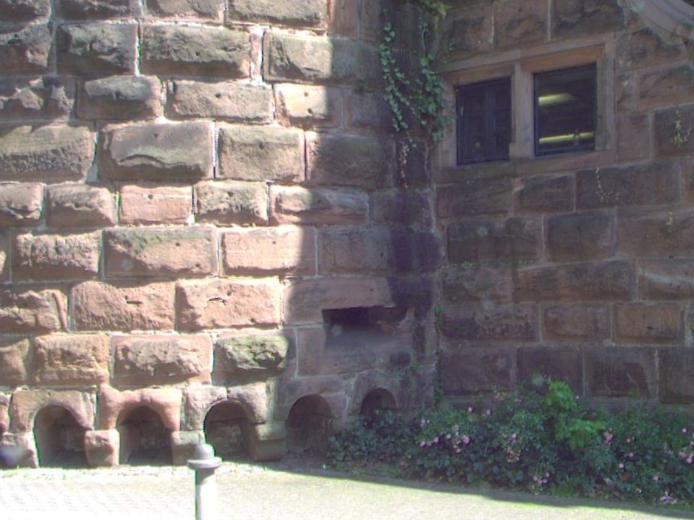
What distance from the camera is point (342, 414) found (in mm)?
7334

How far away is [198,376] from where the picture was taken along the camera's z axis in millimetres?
6964

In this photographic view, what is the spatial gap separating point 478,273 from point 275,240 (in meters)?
2.05

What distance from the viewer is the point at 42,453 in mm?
7145

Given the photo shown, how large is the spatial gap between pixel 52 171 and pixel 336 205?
2391 millimetres

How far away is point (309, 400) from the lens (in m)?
7.62

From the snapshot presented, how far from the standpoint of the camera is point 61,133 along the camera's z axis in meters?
7.03

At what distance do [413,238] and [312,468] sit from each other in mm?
2326

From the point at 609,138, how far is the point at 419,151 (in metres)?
1.84

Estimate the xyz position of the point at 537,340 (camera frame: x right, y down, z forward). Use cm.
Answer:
(181, 73, 745)

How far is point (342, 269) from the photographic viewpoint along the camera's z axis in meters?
7.40

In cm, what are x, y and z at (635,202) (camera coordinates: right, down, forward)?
(254, -49, 694)

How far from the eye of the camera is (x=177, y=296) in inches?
275

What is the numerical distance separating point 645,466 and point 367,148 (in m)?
3.66

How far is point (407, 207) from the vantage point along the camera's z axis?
25.5 ft

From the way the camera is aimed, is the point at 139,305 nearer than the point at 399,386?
Yes

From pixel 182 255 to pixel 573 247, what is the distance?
3438 millimetres

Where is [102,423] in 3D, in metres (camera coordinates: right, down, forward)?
(-2.05, 1.34, 6.91)

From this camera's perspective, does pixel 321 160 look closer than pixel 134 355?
No

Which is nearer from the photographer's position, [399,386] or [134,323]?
[134,323]

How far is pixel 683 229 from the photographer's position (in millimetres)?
6656
